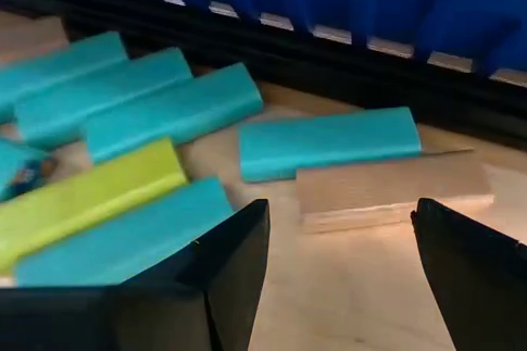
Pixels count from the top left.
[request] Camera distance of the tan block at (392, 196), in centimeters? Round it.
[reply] approx. 13 cm
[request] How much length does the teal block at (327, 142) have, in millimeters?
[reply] approx. 74 mm
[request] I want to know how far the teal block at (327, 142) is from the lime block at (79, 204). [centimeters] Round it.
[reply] approx. 10 cm
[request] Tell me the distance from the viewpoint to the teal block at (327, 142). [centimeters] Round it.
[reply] approx. 14 cm
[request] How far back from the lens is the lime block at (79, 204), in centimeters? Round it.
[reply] approx. 13 cm
